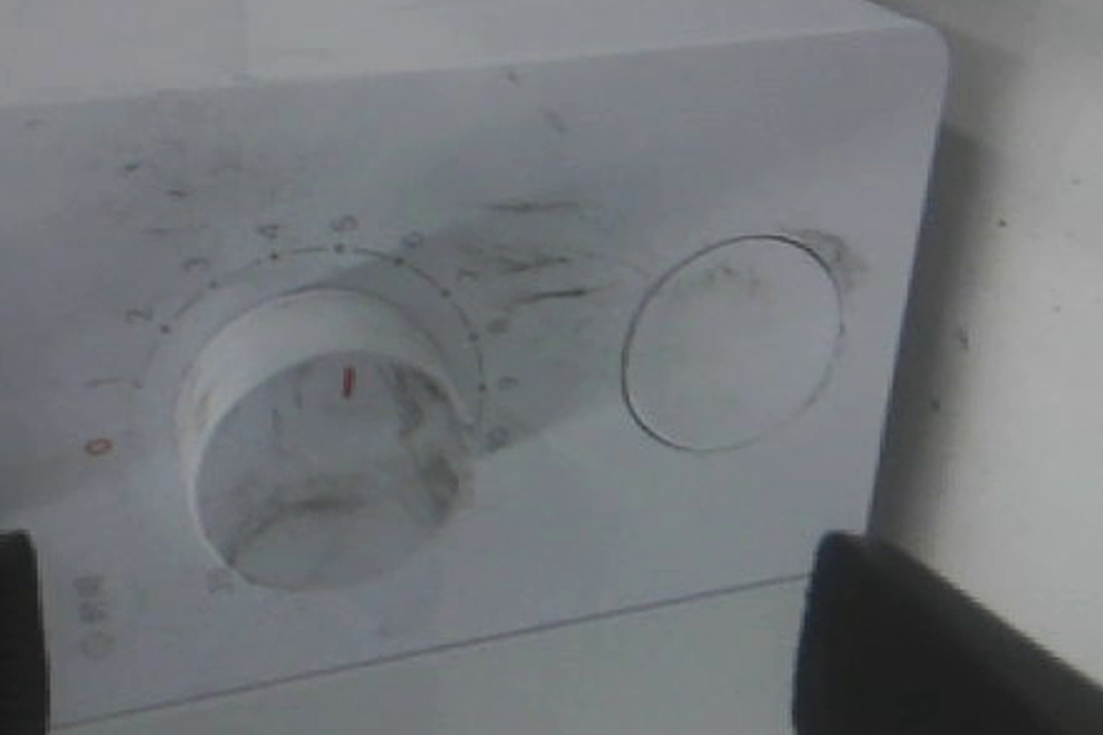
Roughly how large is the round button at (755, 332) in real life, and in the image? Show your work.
Actual span ~ 3.5 cm
Endpoints: (627, 396), (836, 292)
Span in the image = sqrt((836 - 627)**2 + (396 - 292)**2) = 233 px
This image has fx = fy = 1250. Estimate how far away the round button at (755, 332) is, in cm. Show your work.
Depth = focal length * actual span / span in the image = 1250 * 3.5 / 233 = 18.8 cm
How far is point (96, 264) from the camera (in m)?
0.153
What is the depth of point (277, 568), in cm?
16.0
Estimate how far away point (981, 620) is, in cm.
10.0
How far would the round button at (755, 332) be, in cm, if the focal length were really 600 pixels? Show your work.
Depth = focal length * actual span / span in the image = 600 * 3.5 / 233 = 9.0 cm
